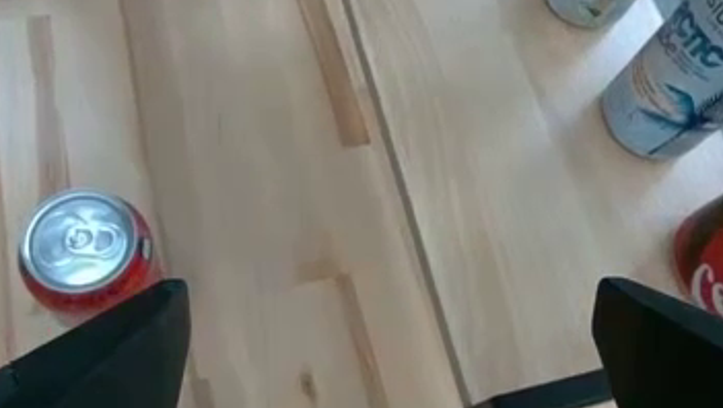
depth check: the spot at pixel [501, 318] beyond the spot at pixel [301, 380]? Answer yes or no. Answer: No.
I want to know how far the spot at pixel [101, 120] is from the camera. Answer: Around 19.0 in.
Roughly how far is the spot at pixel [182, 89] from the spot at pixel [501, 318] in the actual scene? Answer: Around 12.1 in.
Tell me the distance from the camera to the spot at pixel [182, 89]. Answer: Around 19.9 in.
